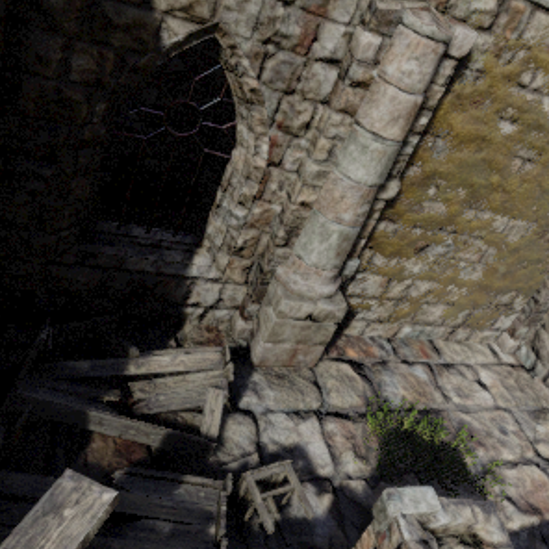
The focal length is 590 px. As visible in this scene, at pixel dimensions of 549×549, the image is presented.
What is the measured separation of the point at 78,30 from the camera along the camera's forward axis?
5693 millimetres

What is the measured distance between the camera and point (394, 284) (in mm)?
9214

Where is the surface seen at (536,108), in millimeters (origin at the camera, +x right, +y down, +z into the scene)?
(3571, -2256, 7554)

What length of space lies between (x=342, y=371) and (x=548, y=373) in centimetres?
406

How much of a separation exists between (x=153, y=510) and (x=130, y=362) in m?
1.83

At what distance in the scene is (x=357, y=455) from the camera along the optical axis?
7890 mm

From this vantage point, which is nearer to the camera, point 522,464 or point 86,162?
point 86,162

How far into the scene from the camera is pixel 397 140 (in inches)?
265

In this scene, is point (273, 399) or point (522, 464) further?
point (522, 464)

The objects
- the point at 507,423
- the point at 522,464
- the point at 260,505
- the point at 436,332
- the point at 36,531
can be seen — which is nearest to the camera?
the point at 36,531

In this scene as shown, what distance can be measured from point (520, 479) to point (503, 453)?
0.42 metres

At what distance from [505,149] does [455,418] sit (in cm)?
410

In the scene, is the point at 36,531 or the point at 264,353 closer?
the point at 36,531

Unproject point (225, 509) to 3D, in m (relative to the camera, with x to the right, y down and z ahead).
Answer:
(-0.43, 2.23, 6.09)

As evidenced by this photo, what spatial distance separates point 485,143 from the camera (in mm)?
7742

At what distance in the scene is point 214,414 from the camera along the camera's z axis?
733 centimetres

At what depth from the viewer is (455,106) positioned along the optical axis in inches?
284

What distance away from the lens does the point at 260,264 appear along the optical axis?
814 centimetres

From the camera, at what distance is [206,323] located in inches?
345

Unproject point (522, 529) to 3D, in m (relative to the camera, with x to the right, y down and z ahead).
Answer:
(3.27, 3.28, 7.87)

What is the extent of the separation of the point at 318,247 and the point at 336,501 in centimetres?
302

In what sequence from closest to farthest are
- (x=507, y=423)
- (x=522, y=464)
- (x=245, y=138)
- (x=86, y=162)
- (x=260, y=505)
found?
(x=260, y=505), (x=86, y=162), (x=245, y=138), (x=522, y=464), (x=507, y=423)

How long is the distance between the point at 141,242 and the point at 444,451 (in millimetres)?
5059
